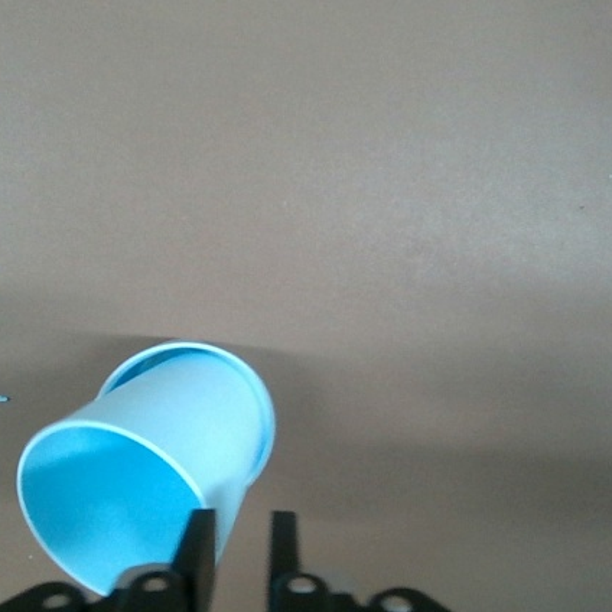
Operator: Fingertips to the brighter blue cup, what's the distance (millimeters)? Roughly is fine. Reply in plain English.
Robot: approx 48 mm
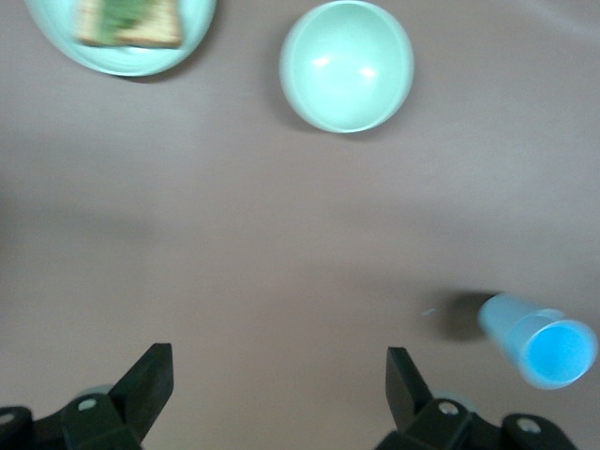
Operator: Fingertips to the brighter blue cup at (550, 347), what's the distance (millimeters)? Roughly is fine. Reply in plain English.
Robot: approx 404 mm
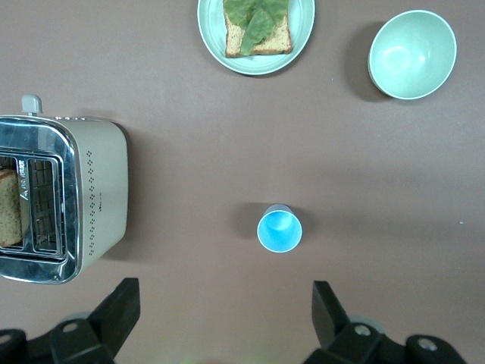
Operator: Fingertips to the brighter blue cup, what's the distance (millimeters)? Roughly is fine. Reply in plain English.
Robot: approx 427 mm
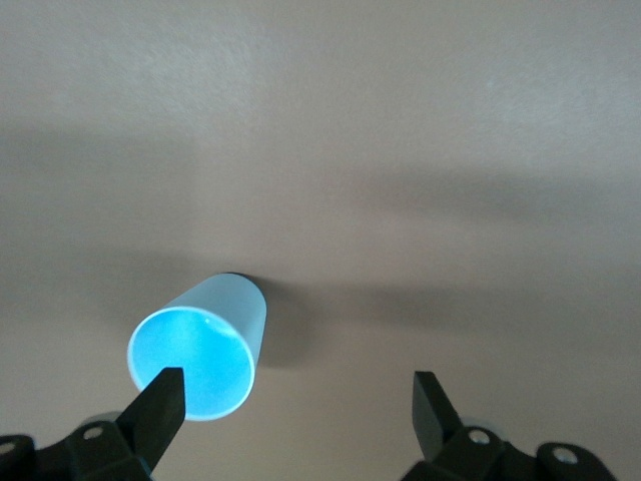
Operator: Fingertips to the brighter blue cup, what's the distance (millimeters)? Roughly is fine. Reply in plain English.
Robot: approx 158 mm
